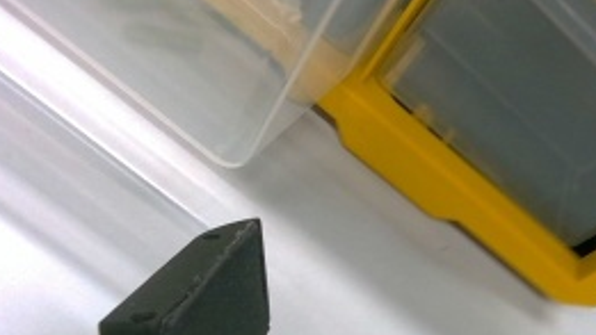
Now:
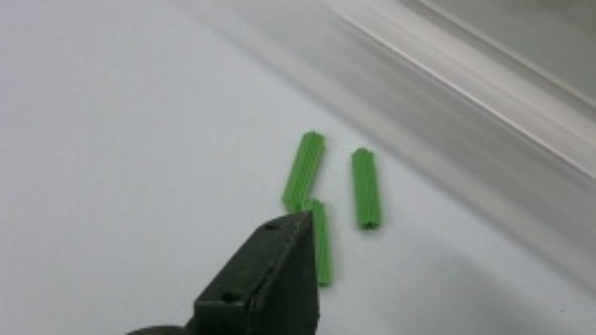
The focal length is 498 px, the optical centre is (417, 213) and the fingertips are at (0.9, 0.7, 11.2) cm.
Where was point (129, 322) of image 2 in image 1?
out of view
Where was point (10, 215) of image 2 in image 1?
out of view
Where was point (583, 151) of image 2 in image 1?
[180, 185]
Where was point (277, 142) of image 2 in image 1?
out of view
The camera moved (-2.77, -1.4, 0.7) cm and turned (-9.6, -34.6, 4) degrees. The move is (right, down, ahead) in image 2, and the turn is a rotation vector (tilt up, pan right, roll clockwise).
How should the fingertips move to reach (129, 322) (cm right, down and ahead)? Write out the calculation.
Same point in image 1: out of view, so can't triangulate
Estimated depth ≈ 12.8 cm
Right of the camera = (x − centre x) × depth / focal length = (129 − 417) × 12.8 / 498 = -7.4 cm
Down from the camera = (y − centre y) × depth / focal length = (322 − 213) × 12.8 / 498 = 2.8 cm
Offset = (right, down, depth) − fingertips = (-7.4, 2.8, 12.8) − (0.9, 0.7, 11.2) = (-8.3, 2.1, 1.6) cm
Is that point where the fingertips would close? no
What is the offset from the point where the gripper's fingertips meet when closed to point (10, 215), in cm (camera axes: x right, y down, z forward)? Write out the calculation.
Same point in image 1: out of view, so can't triangulate
Estimated depth ≈ 13.9 cm
Right of the camera ≈ -11.5 cm
Down from the camera ≈ 0.0 cm
Offset = (right, down, depth) − fingertips = (-11.5, 0.0, 13.9) − (0.9, 0.7, 11.2) = (-12.4, -0.7, 2.7) cm
Is that point where the fingertips would close? no
